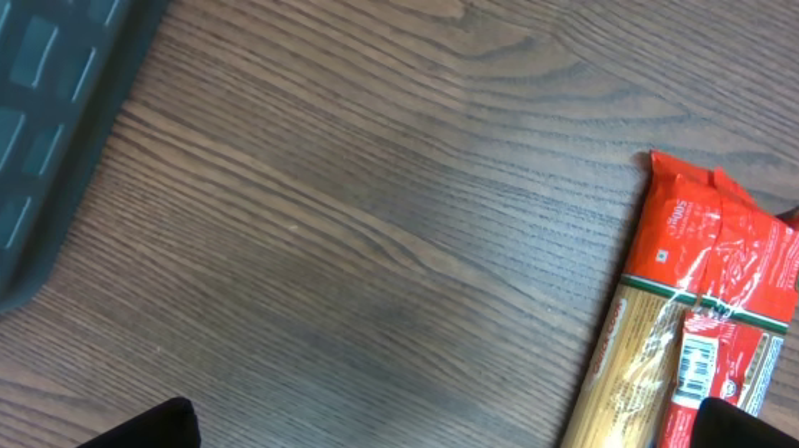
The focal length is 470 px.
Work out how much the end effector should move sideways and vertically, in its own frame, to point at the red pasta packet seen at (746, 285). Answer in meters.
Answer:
0.143 to the right and 0.032 down
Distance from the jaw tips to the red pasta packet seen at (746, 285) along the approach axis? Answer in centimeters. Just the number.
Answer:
11.7
